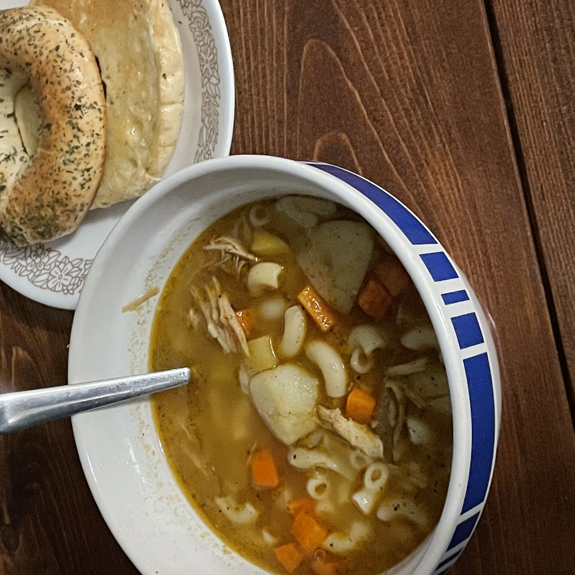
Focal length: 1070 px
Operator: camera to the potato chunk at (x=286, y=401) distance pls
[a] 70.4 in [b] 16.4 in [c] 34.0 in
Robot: [b] 16.4 in
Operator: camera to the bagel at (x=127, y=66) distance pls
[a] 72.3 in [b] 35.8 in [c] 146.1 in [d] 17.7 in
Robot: [d] 17.7 in
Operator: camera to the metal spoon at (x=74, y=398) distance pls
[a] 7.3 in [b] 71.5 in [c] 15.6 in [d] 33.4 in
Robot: [c] 15.6 in
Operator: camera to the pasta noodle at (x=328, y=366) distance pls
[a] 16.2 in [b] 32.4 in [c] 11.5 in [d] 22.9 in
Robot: [a] 16.2 in
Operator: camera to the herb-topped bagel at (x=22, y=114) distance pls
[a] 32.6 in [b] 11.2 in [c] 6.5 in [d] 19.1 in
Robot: [d] 19.1 in
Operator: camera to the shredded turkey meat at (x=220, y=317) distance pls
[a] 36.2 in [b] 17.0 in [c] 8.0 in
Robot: [b] 17.0 in
